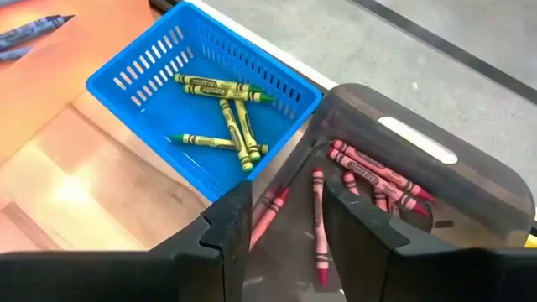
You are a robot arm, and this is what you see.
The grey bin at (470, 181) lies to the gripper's right.
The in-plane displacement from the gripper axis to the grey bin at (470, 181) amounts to 12.9cm right and 3.1cm down.
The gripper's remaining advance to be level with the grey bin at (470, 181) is 7.1cm.
